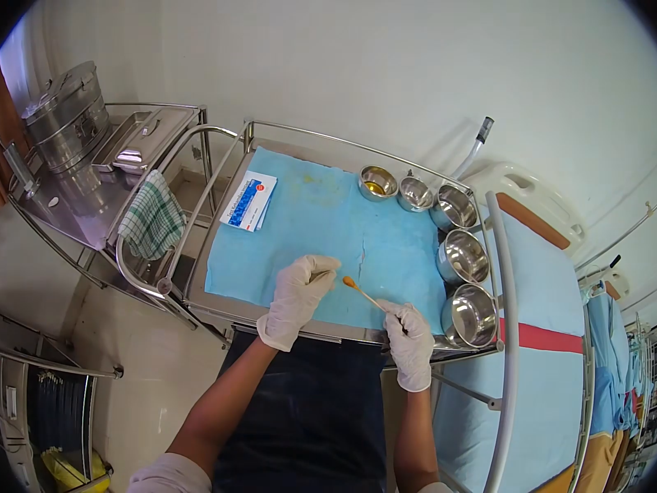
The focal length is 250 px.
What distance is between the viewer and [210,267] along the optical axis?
36.8cm

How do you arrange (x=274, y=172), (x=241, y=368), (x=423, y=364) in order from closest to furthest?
1. (x=241, y=368)
2. (x=423, y=364)
3. (x=274, y=172)

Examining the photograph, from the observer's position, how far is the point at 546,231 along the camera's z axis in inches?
29.30

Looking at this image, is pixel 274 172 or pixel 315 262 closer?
pixel 315 262

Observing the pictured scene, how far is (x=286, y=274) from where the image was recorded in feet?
1.09

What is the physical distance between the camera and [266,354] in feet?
0.99

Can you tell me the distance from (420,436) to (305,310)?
287 mm

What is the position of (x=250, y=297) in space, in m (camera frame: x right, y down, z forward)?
(-0.118, 0.077, 0.363)

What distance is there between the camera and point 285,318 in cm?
31.0

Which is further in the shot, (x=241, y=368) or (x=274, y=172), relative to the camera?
(x=274, y=172)

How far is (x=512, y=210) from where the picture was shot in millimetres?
785

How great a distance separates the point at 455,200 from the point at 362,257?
0.28m

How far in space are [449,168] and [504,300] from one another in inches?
24.13

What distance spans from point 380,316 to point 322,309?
9.8 cm

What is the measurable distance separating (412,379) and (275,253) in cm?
29.8

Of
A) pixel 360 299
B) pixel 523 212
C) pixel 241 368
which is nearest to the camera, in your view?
pixel 241 368

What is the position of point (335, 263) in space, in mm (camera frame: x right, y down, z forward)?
(11, 26, 372)

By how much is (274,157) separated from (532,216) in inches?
38.39

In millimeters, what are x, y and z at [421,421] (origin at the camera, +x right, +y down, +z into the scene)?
(148, 278, 309)

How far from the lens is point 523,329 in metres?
0.60

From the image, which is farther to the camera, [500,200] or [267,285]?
[500,200]

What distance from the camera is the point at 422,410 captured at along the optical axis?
1.031 ft

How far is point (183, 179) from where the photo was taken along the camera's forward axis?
138.5 cm
